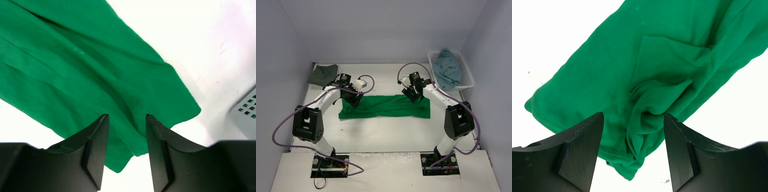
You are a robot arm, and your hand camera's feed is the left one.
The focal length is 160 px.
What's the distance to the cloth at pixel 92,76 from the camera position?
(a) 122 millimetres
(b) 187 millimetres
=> b
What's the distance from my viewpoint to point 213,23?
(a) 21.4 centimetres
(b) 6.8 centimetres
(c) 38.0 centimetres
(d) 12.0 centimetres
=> a
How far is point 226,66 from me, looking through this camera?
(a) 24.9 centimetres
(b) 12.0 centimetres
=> a
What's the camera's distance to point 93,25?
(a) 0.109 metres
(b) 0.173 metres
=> b
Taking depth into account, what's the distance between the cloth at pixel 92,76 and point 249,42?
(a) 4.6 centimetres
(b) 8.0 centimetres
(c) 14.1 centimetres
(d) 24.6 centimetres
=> d
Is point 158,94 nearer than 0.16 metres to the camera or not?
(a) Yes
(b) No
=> b
